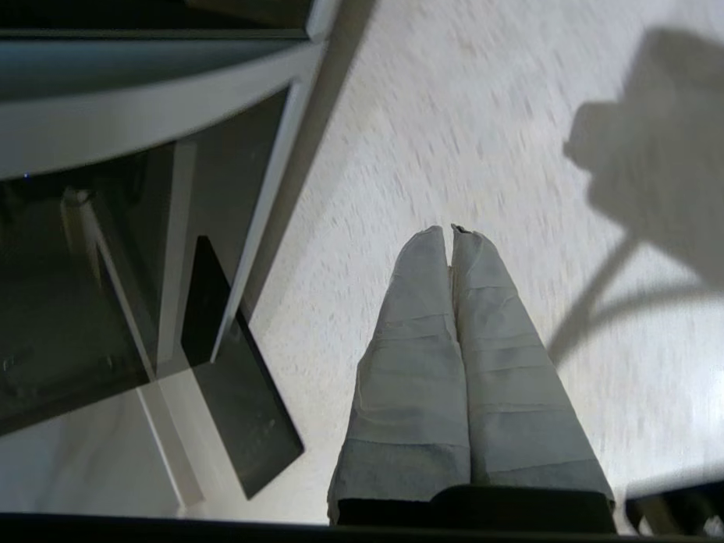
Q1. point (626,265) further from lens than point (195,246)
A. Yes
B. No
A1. B

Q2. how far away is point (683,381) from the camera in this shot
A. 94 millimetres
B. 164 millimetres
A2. B

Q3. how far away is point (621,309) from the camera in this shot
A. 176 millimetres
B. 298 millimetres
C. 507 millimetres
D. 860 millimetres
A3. A

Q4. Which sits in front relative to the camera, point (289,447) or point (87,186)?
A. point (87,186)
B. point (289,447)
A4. A

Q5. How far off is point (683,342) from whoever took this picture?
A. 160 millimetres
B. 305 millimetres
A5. A

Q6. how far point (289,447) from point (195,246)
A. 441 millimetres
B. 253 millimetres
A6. B

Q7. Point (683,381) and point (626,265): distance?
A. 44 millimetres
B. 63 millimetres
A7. A

